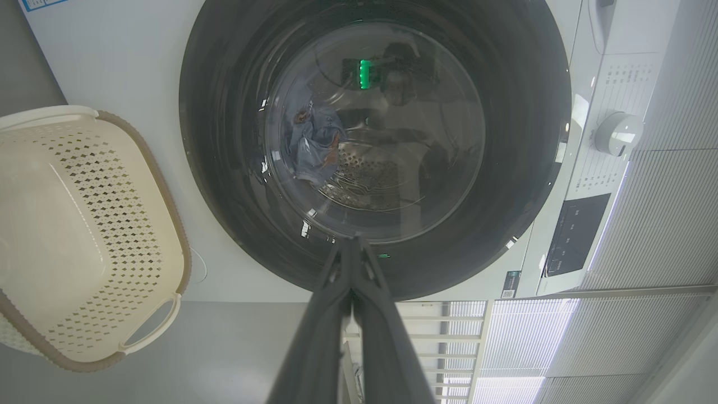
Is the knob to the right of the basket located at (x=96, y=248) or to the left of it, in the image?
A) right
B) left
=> A)
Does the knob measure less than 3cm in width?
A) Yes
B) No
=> B)
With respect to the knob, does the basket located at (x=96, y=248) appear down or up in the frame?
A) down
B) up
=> A)
